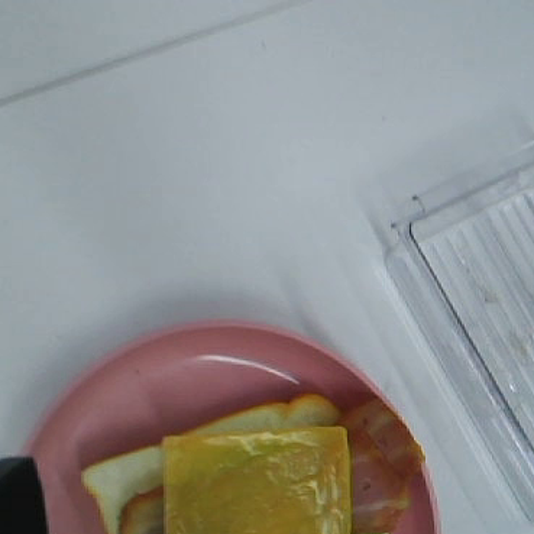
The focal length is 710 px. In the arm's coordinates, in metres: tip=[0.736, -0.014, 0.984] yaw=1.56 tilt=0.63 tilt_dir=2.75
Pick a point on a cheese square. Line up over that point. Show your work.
Cheese square: at (256, 499)
Spot straight below the gripper: (171, 479)
Gap right in the image ≈ 0.040 m
Gap up in the image ≈ -0.009 m
Image right, in the arm's axes = (cos(yaw), sin(yaw)) = (cos(1.56), sin(1.56)) = (0.011, 1.000)
Image up, in the arm's axes = (-sin(yaw), cos(yaw)) = (-1.000, 0.011)
Move = gap right × image right + gap up × image up = 0.040 × (0.011, 1.000) + (-0.009) × (-1.000, 0.011) = (0.009, 0.040) m
Goal = tip + move = (0.736, -0.014) + (0.009, 0.040) = (0.745, 0.026) m
Length of the move = √(0.009² + 0.040²) = 0.041 m
Lined up already (within 0.02 m)? 0.041 ≥ 0.02, so no
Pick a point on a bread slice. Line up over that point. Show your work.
Bread slice: at (117, 478)
Spot straight below the gripper: (171, 479)
Gap right in the image ≈ -0.023 m
Gap up in the image ≈ 0.001 m
Image right, in the arm's axes = (cos(yaw), sin(yaw)) = (cos(1.56), sin(1.56)) = (0.011, 1.000)
Image up, in the arm's axes = (-sin(yaw), cos(yaw)) = (-1.000, 0.011)
Move = gap right × image right + gap up × image up = -0.023 × (0.011, 1.000) + 0.001 × (-1.000, 0.011) = (-0.001, -0.023) m
Goal = tip + move = (0.736, -0.014) + (-0.001, -0.023) = (0.735, -0.037) m
Length of the move = √((-0.001)² + (-0.023)²) = 0.023 m
Lined up already (within 0.02 m)? 0.023 ≥ 0.02, so no
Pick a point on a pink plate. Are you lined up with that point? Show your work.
Pink plate: at (183, 376)
Spot straight below the gripper: (171, 479)
Gap right in the image ≈ 0.006 m
Gap up in the image ≈ 0.050 m
Image right, in the arm's axes = (cos(yaw), sin(yaw)) = (cos(1.56), sin(1.56)) = (0.011, 1.000)
Image up, in the arm's axes = (-sin(yaw), cos(yaw)) = (-1.000, 0.011)
Move = gap right × image right + gap up × image up = 0.006 × (0.011, 1.000) + 0.050 × (-1.000, 0.011) = (-0.050, 0.007) m
Goal = tip + move = (0.736, -0.014) + (-0.050, 0.007) = (0.686, -0.007) m
Length of the move = √((-0.050)² + 0.007²) = 0.050 m
Lined up (within 0.02 m)? 0.050 ≥ 0.02, so no
